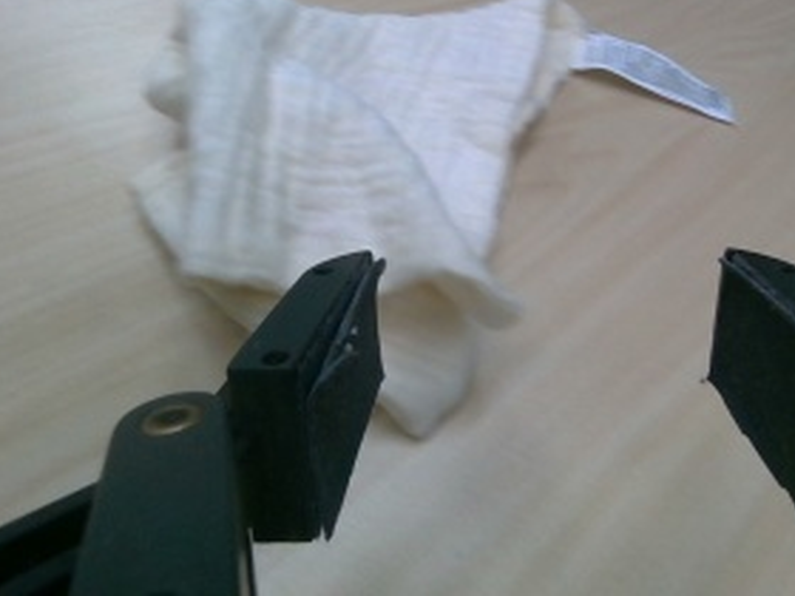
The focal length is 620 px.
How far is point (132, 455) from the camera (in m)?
0.062
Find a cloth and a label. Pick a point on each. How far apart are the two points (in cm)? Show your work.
Cloth: at (339, 129), depth ≈ 19.8 cm
Label: at (654, 69), depth ≈ 33.6 cm
Offset in the image plane ≈ 15.1 cm
Depth offset = 33.6 - 19.8 = 13.8 cm
Distance = sqrt(offset in the image plane^2 + depth offset^2) = sqrt(15.1^2 + 13.8^2) = 20.5 cm
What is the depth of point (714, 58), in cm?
37.5
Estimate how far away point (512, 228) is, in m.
0.244
